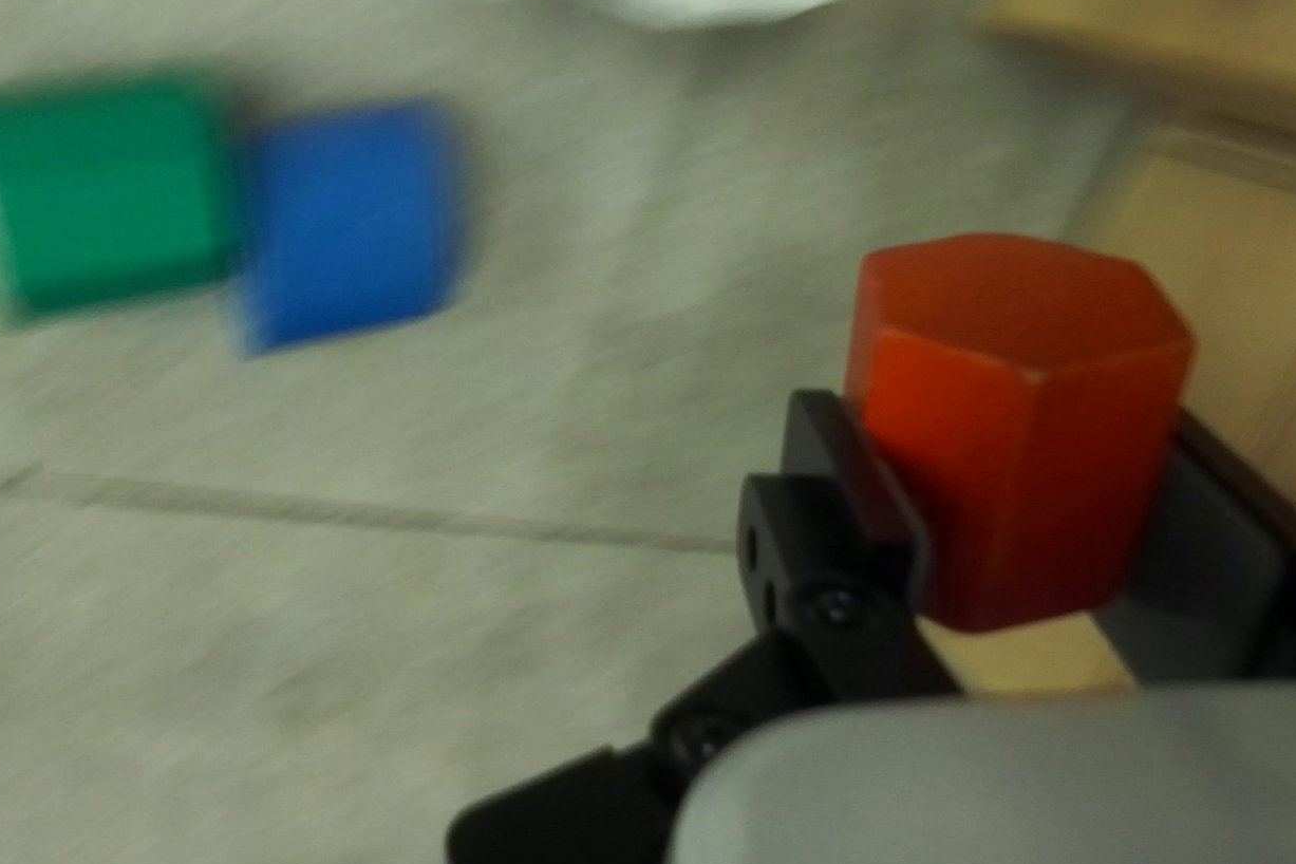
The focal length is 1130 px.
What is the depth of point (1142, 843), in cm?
7.0
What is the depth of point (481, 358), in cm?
27.7
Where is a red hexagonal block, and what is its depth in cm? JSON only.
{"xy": [1017, 424], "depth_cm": 13.1}
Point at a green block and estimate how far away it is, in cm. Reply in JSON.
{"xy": [107, 194], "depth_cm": 18.9}
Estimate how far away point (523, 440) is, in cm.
29.3
